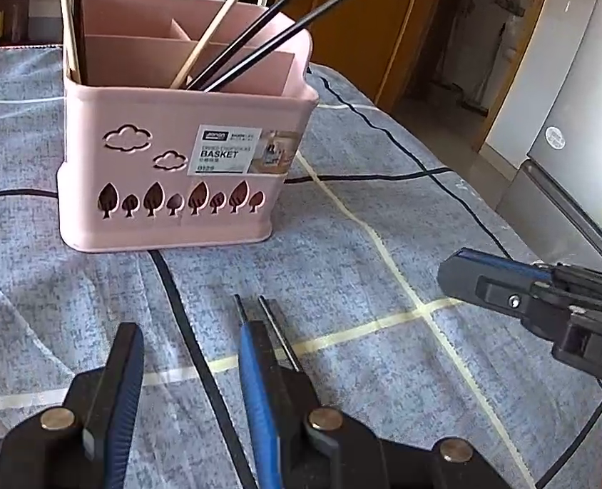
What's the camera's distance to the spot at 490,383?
11.0in

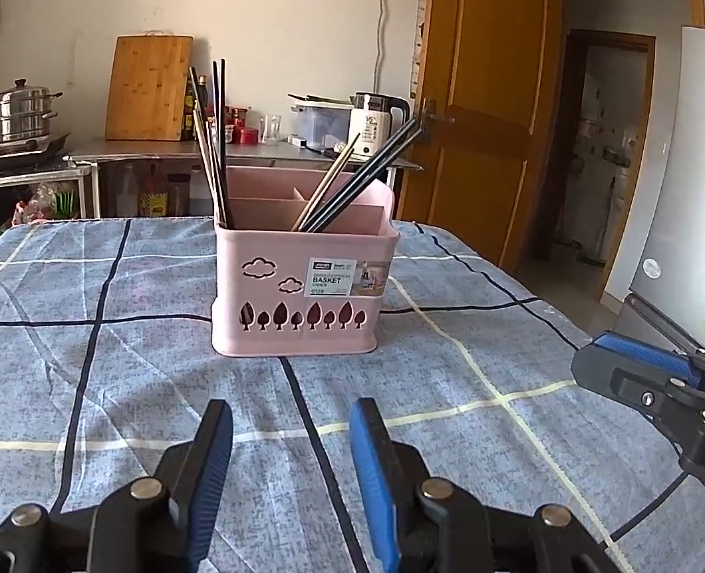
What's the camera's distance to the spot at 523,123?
65.6in

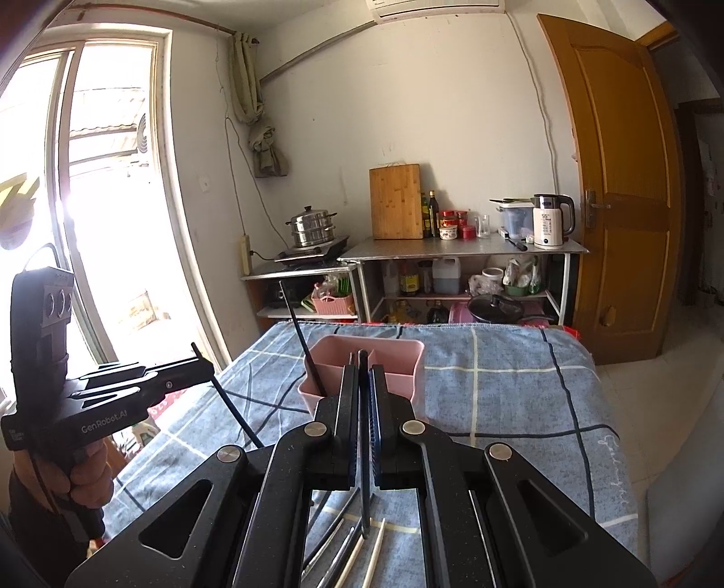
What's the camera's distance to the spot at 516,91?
40.8in

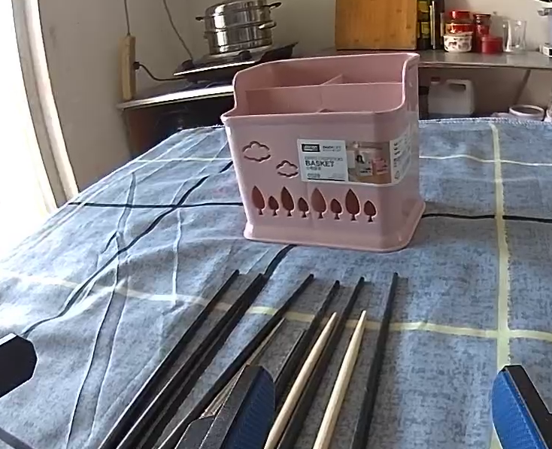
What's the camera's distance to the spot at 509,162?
18.7in

